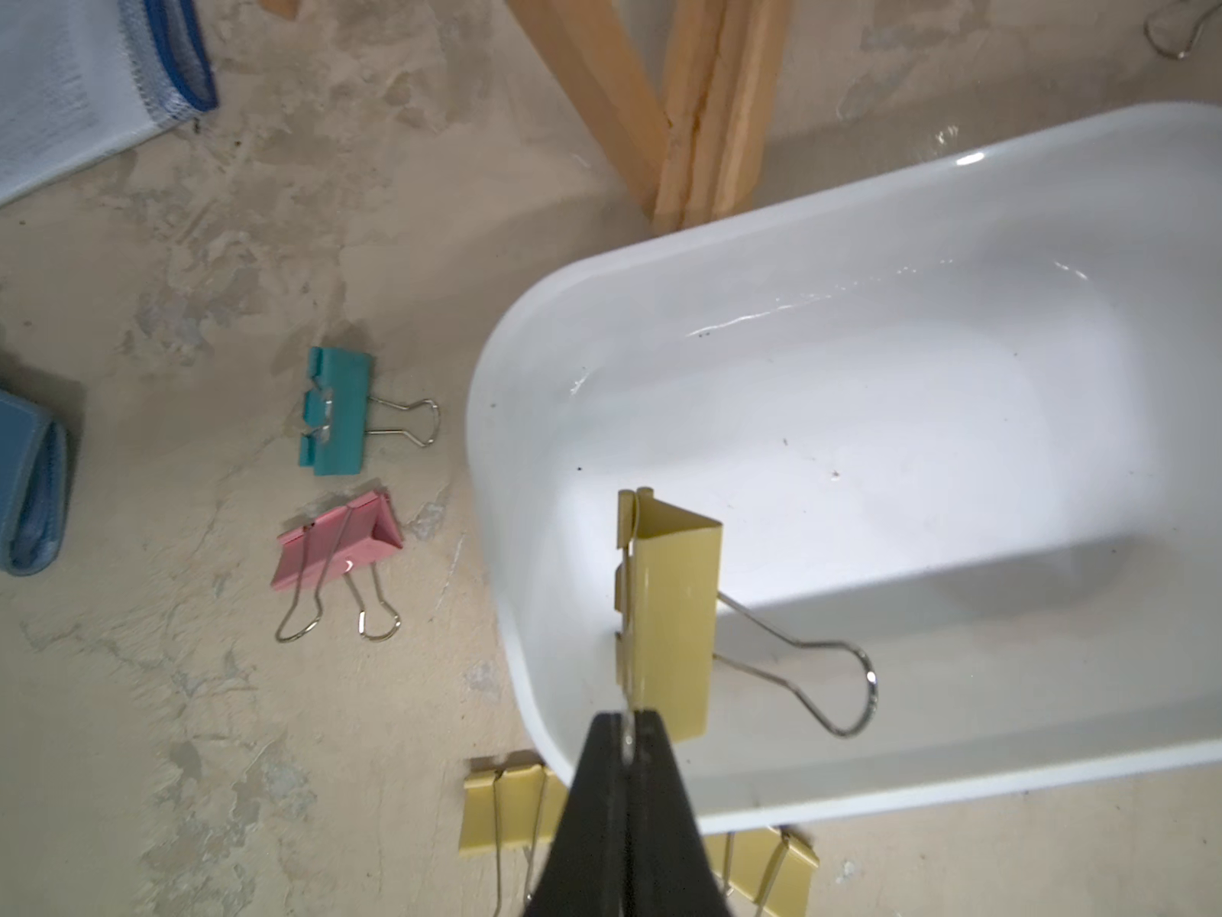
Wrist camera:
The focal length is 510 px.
Which side edge of the image is the pink clip seen at column 372, row 539 not nearer to than the yellow clip seen at column 764, row 861, right or left?
right
If a tracker's offset is estimated x minus true x (rightward positive), and it put the estimate on the teal binder clip seen at column 336, row 403 when the truth was the yellow clip seen at column 764, row 861, is the offset positive or negative?
negative
